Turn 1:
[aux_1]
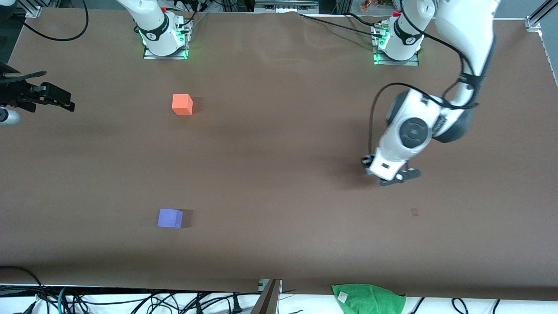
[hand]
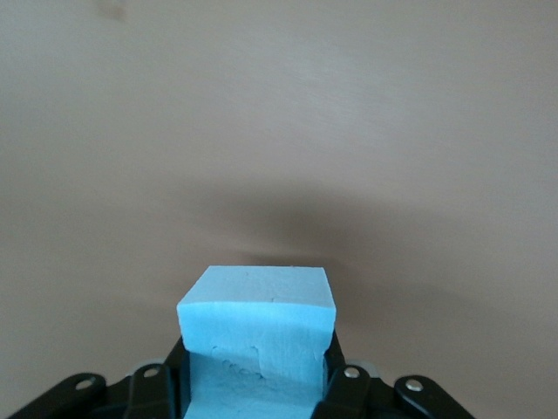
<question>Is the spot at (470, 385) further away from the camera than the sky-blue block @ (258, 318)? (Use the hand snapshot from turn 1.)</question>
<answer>Yes.</answer>
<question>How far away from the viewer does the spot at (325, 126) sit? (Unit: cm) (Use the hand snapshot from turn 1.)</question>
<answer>23.9 cm.</answer>
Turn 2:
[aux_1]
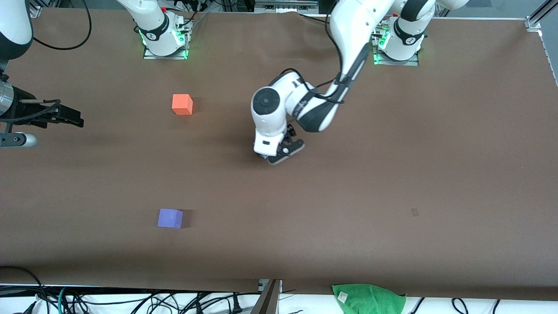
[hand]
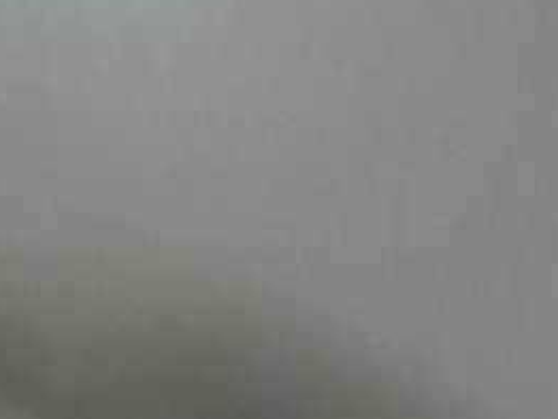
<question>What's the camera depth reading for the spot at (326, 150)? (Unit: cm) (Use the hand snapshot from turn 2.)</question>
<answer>23.7 cm.</answer>
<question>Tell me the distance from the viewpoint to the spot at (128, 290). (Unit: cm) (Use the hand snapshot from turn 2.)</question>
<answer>23.3 cm.</answer>
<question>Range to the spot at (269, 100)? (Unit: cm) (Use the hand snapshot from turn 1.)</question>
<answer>24.0 cm.</answer>
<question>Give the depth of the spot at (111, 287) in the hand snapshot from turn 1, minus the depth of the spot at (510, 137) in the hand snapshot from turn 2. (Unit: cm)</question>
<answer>3.8 cm.</answer>
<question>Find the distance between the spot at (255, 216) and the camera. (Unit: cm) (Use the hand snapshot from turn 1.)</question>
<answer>25.7 cm.</answer>
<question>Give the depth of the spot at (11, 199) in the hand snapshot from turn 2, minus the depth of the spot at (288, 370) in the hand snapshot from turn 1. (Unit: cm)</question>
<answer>10.0 cm.</answer>
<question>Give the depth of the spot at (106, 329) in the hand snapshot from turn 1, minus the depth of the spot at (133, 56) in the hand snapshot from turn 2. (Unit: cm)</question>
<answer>5.7 cm.</answer>
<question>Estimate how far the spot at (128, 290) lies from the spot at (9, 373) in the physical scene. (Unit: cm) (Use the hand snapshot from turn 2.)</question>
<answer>4.4 cm.</answer>
